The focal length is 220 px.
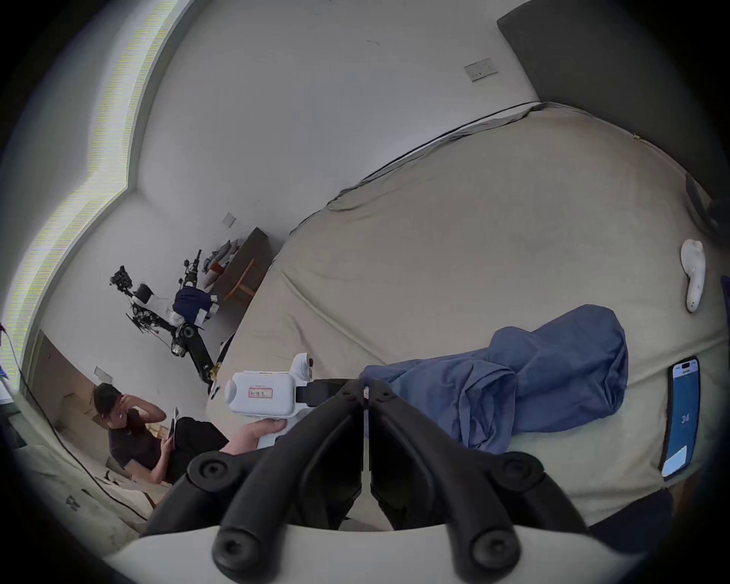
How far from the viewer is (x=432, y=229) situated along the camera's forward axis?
0.52 m

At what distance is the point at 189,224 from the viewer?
5.807 feet

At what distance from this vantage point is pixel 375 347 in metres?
0.41

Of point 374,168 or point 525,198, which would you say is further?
point 374,168

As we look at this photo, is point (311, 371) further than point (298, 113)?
No

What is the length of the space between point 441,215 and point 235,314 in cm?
192.4

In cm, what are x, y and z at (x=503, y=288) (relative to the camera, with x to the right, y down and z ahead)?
(22.7, -0.7, 30.8)

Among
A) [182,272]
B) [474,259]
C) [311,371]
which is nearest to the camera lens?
[311,371]

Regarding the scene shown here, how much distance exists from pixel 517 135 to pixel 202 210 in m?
2.40

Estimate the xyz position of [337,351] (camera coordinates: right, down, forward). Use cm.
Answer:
(-6.2, 13.3, 47.3)

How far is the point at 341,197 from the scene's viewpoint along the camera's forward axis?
4.303 feet

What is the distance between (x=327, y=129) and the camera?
1026mm

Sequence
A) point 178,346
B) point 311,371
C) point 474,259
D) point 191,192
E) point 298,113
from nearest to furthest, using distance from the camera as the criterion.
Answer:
point 311,371
point 474,259
point 298,113
point 178,346
point 191,192

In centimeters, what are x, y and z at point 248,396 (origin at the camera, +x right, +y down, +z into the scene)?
(-15.7, 14.0, 24.3)

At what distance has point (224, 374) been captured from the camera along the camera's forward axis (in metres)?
0.89

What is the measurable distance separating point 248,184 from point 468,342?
5.799ft

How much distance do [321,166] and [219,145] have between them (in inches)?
33.28

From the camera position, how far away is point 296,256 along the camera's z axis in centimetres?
113.2

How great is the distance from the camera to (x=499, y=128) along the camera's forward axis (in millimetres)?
623

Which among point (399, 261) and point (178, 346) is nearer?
point (399, 261)

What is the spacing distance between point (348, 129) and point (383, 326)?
1.17 meters

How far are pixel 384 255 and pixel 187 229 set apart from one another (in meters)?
2.47

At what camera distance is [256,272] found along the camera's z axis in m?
1.62
